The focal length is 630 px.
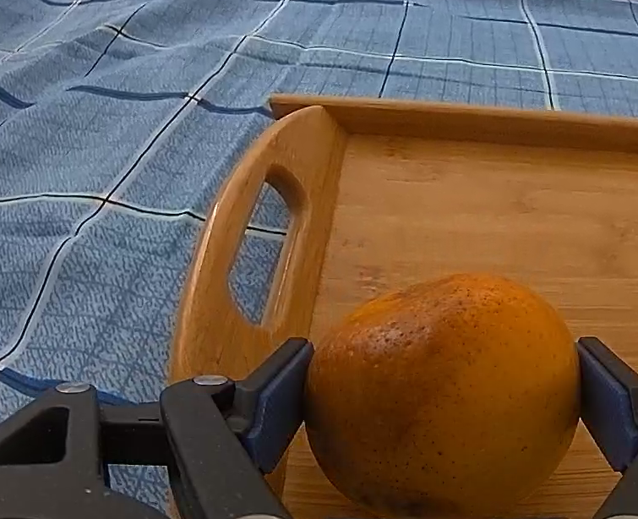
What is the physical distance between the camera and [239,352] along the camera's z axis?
0.18 meters

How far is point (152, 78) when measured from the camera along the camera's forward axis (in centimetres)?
38.0

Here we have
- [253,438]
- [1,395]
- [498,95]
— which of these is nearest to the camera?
[253,438]

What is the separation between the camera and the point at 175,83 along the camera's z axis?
375 millimetres

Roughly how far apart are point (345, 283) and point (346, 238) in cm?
2.7

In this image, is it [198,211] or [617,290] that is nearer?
[617,290]

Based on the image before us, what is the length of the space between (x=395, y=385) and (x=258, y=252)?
134mm

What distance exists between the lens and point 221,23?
0.48 metres

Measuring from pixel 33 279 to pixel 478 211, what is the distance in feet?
0.63

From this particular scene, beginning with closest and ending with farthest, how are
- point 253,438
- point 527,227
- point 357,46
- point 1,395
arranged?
1. point 253,438
2. point 1,395
3. point 527,227
4. point 357,46

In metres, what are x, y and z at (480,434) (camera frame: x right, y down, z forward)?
(0.030, 0.034, 0.116)

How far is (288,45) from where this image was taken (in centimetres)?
43.4

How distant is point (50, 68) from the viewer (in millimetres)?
405

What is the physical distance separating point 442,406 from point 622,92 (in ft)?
1.16

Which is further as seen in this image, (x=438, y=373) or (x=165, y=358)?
(x=165, y=358)

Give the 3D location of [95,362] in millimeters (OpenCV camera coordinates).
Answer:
(-79, 36, 208)

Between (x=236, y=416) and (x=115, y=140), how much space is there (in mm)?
258

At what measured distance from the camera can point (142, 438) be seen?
9.9 centimetres

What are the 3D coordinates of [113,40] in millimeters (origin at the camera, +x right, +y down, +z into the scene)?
(-162, -159, 443)

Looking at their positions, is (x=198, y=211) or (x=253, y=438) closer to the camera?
(x=253, y=438)

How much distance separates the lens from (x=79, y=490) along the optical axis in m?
0.07

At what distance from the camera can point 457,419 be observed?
0.12 meters

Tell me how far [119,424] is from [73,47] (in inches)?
15.92
